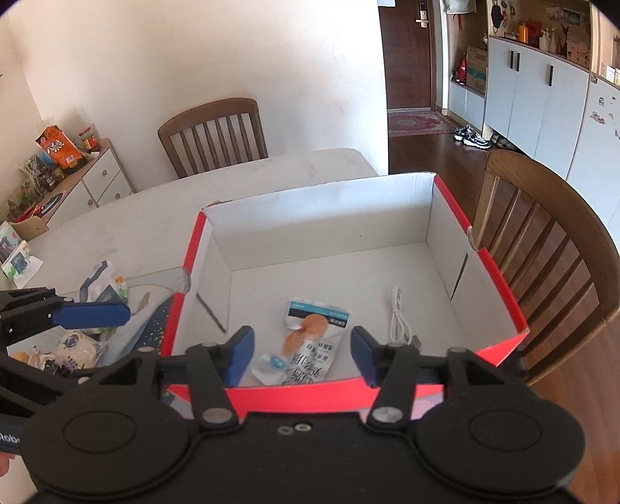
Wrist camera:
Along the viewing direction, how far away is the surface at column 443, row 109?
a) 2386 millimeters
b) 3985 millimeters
a)
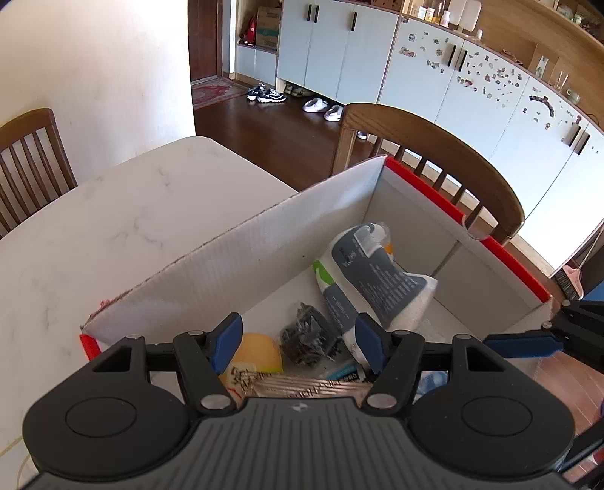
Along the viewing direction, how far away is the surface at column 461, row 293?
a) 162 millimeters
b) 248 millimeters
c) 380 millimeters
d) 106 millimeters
b)
